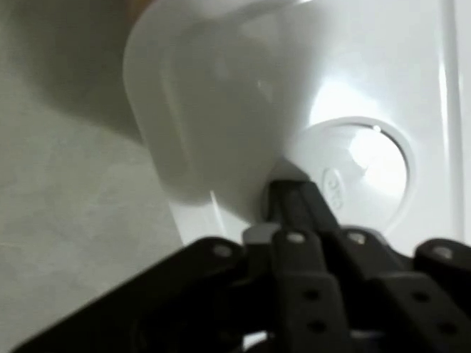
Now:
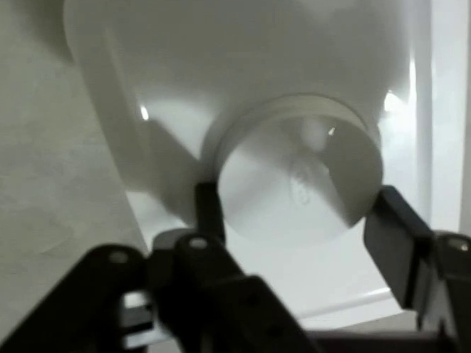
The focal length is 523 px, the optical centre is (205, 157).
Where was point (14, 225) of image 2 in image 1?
[36, 292]
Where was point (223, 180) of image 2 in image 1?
moved
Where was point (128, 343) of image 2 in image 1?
on the gripper
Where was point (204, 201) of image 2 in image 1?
moved
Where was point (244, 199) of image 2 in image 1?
hidden
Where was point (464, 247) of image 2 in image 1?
on the gripper
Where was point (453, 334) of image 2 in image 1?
on the gripper
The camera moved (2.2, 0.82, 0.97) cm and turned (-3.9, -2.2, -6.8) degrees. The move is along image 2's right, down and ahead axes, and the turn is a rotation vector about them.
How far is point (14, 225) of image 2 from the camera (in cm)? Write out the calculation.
Match in image 1: (36, 292)
Lens distortion: small
With the camera's turn undone = (36, 292) rotated by (3.9, 2.2, 6.8) degrees = (48, 234)
Disparity in x = 48 − 14 = 34 px
Pixels from centre = 48 − 205 = -157 px
Depth = (focal length × move right − pixels from centre × move ahead) ÷ disparity = (523 × 2.2 − (-157) × 0.97) ÷ 34 = (1150.6 − (-152.29)) ÷ 34 = 1302.89 ÷ 34 = 38.3 cm
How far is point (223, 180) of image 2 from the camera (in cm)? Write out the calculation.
Match in image 1: it moved, so can't triangulate
Depth ≈ 15.6 cm
